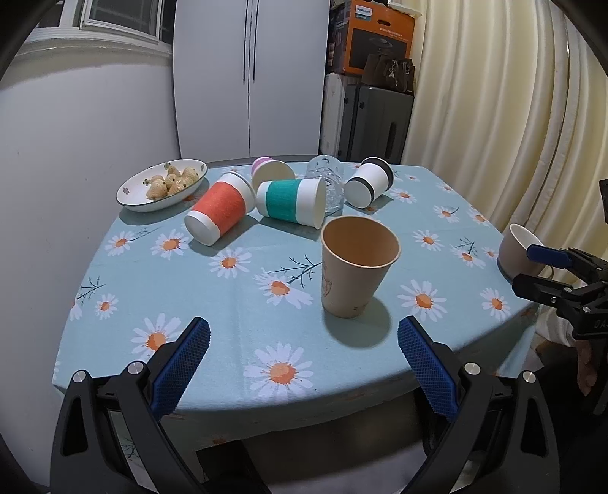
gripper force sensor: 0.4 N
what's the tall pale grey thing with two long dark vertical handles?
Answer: it's a cabinet with two doors.
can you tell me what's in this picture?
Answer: a gripper reaches toward a table with a blue daisy-print cloth, holding several cups and a dish of pale lumpy items, with a cabinet and curtains behind.
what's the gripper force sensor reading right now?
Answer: 0.4 N
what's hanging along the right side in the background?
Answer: those are long cream-coloured curtains.
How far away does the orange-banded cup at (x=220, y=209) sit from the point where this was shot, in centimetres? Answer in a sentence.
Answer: The z-distance from the camera to the orange-banded cup at (x=220, y=209) is 28.8 cm.
